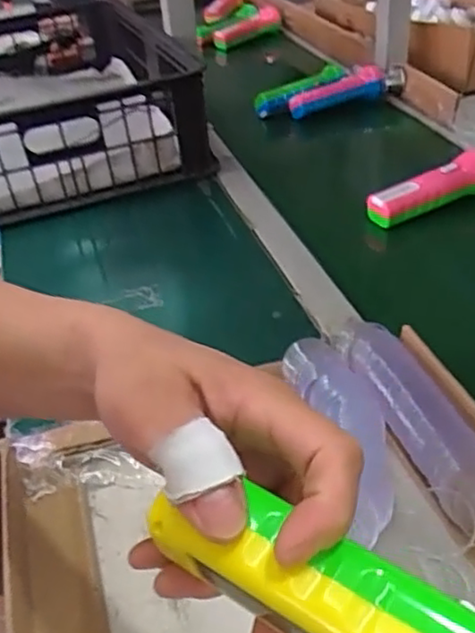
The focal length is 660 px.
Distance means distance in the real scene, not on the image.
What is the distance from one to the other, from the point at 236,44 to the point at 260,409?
148.5cm

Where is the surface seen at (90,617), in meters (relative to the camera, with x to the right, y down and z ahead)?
(-0.097, 0.198, 0.413)

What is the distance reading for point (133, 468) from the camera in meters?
0.515

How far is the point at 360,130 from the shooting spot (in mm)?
1166

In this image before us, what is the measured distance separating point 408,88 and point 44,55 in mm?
776

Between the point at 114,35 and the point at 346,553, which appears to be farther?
the point at 114,35

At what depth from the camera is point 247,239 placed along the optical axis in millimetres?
826

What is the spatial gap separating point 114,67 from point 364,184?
606mm

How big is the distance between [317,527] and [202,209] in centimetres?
74.7

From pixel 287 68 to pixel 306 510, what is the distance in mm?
1478

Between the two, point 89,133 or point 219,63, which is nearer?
point 89,133

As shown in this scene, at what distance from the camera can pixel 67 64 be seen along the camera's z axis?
1451mm

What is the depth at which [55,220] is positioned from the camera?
0.928m

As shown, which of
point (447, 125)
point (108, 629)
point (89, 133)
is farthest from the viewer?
point (447, 125)

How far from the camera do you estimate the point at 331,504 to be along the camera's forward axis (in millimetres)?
185

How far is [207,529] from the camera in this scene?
0.192 metres

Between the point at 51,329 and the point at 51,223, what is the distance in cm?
66.2

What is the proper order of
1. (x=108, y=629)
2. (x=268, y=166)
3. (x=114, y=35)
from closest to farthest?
(x=108, y=629) → (x=268, y=166) → (x=114, y=35)

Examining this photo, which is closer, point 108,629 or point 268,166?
point 108,629

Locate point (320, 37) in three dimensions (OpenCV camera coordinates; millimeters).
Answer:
(175, -579, 1474)

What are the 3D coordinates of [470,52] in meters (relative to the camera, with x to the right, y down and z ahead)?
(0.384, -0.430, 1.151)

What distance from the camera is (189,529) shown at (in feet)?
0.657

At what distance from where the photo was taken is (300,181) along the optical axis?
122.8 centimetres
